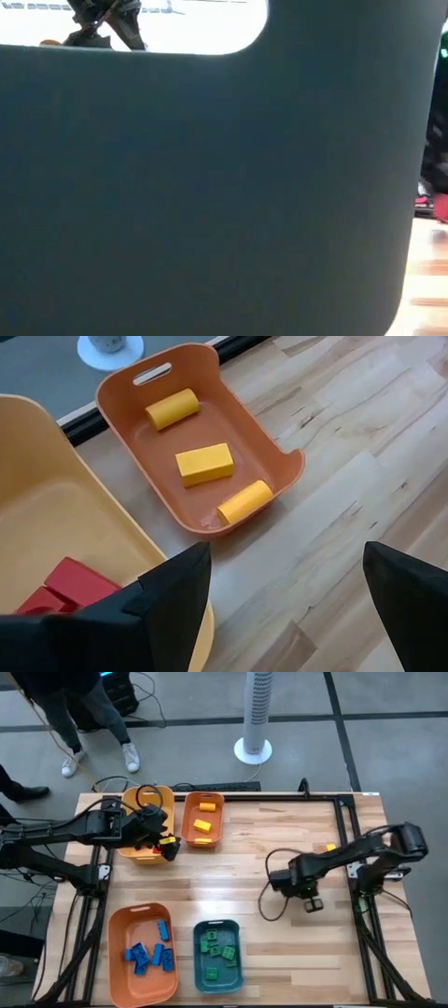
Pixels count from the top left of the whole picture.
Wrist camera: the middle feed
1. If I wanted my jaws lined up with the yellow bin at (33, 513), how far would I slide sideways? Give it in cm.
Approximately 25.3 centimeters left.
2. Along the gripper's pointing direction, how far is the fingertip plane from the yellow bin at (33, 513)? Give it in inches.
8.0 inches in the pointing direction.
